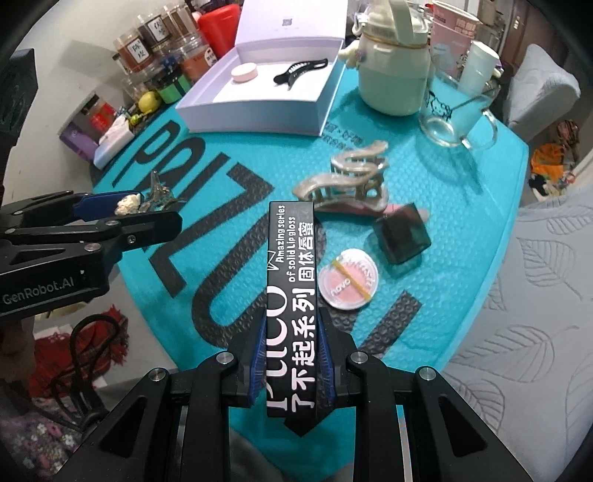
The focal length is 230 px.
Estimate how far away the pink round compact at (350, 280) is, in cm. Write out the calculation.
Actual size ~ 5.6 cm
Endpoints: (325, 300), (374, 262)
Size in pixels = sqrt((374 - 325)**2 + (300 - 262)**2) = 62 px
Distance from the camera = focal length * actual size / size in pixels = 230 * 5.6 / 62 = 20.8 cm
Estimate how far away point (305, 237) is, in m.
0.120
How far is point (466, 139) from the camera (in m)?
0.204
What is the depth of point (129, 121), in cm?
37.3
